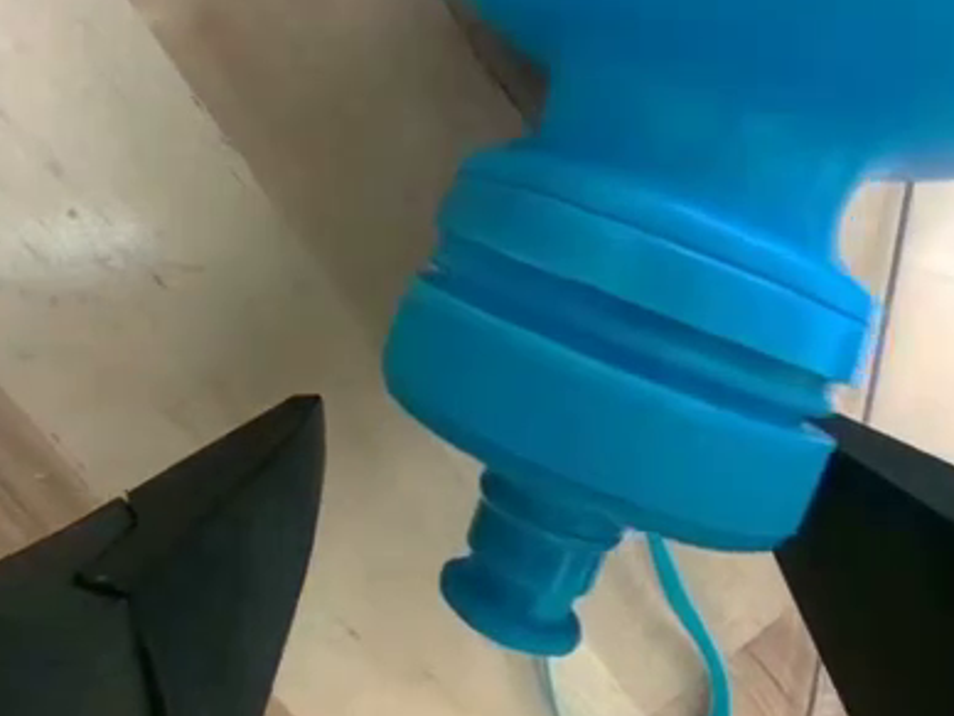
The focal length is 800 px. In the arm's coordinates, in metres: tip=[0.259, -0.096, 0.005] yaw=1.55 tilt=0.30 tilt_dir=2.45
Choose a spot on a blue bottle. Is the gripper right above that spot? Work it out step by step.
Blue bottle: at (807, 25)
Spot straight below the gripper: (557, 437)
Error right in the image ≈ 0.010 m
Error up in the image ≈ 0.047 m
Image right, in the arm's axes = (cos(yaw), sin(yaw)) = (cos(1.55), sin(1.55)) = (0.021, 1.000)
Image up, in the arm's axes = (-sin(yaw), cos(yaw)) = (-1.000, 0.021)
Move = error right * image right + error up * image up = 0.010 * (0.021, 1.000) + 0.047 * (-1.000, 0.021) = (-0.047, 0.011) m
Goal = tip + move = (0.259, -0.096) + (-0.047, 0.011) = (0.212, -0.085) m
Length of the move = sqrt((-0.047)^2 + 0.011^2) = 0.048 m
Lined up (within 0.02 m)? 0.048 >= 0.02, so no
